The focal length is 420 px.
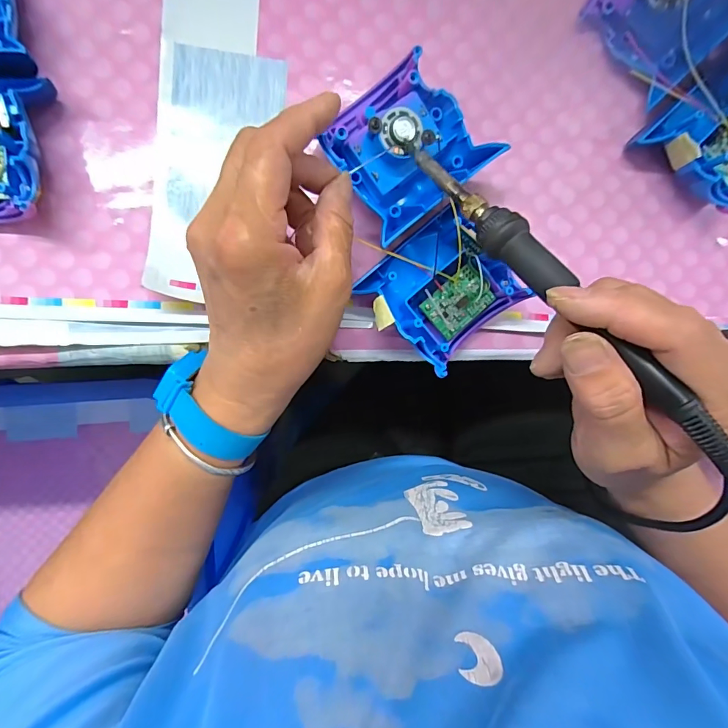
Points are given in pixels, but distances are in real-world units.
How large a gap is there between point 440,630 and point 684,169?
31.7cm

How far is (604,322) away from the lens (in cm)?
16.4

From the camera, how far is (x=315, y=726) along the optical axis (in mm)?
157

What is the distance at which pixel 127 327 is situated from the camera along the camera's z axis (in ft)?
0.877

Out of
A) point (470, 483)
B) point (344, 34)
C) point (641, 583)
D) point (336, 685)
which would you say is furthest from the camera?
point (470, 483)

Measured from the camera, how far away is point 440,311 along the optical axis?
270 mm

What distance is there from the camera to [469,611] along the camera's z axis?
207mm

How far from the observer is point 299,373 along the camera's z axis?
0.704 feet

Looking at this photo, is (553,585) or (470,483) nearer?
(553,585)

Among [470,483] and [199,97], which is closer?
[199,97]

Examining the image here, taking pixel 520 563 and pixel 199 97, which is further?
pixel 199 97

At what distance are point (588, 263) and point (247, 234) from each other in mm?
244

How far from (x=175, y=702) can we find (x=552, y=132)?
1.276 ft

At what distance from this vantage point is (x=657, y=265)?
302mm

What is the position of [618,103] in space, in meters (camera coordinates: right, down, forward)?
(0.177, -0.181, 0.291)

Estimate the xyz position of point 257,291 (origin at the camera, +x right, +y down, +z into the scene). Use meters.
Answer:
(-0.047, -0.032, 0.184)

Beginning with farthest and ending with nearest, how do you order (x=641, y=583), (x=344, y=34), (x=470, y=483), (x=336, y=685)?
(x=470, y=483) > (x=344, y=34) > (x=641, y=583) > (x=336, y=685)

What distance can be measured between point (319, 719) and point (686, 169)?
36.6 cm

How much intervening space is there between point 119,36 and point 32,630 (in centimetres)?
35.6

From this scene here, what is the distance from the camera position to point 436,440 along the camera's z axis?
433 mm

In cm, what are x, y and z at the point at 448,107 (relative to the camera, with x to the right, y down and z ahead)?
(5.2, -15.8, 25.8)

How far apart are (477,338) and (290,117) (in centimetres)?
18.3

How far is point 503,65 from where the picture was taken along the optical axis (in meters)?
0.286
